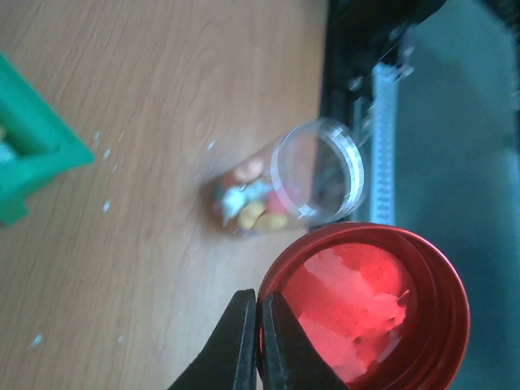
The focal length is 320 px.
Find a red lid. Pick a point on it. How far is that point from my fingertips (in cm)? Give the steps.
Where the fingertips would meet: pixel (259, 311), depth ≈ 9.5 cm
Red lid: pixel (376, 298), depth ≈ 10.2 cm
Forward = object depth - fingertip depth = 10.2 - 9.5 = 0.7 cm
Right of the fingertips ≈ 3.8 cm
Down from the fingertips ≈ -0.2 cm
Total distance = √(forward² + right² + down²) = √(0.7² + 3.8² + (-0.2)²) = 3.9 cm
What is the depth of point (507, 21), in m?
0.731
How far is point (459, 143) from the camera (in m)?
0.513
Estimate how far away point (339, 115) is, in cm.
38.3
